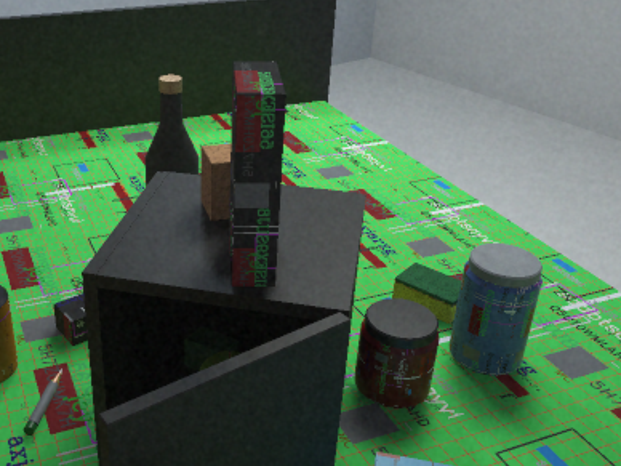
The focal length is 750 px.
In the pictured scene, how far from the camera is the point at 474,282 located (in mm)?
919

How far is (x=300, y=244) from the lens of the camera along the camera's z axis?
0.73 m

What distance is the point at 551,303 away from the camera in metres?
1.12

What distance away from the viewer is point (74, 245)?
1.16 metres

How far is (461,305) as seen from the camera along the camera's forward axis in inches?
37.43

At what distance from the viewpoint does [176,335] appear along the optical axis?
37.72 inches

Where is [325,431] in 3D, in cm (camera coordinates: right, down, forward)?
(1.2, 17.5, 67.0)

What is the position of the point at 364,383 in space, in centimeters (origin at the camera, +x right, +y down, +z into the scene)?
(6.1, 17.6, 89.7)

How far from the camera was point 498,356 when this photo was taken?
0.95 metres

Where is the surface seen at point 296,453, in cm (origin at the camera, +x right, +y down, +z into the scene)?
(-1.3, 19.1, 65.5)

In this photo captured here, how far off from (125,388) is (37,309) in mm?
291

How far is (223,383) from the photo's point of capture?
0.55 meters

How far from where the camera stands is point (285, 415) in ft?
2.04
